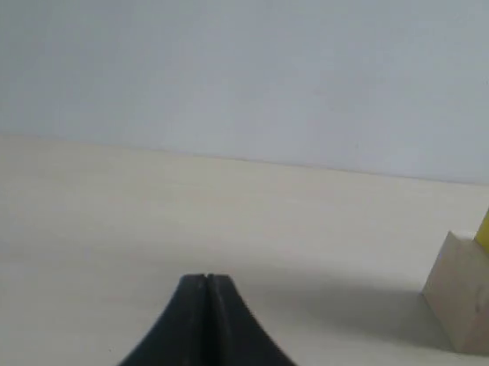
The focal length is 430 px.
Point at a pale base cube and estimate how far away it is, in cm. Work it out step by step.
Location: (462, 294)
Edges: (455, 234), (455, 349)
Span in pixels = 349 - 234 = 115 px
Physical span ≈ 9.9 cm
Depth = focal length · physical span / span in pixels = 430 · 9.9 / 115 = 37.0 cm
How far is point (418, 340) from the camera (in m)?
0.38
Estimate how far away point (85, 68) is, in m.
0.63
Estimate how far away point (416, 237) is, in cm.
53.8
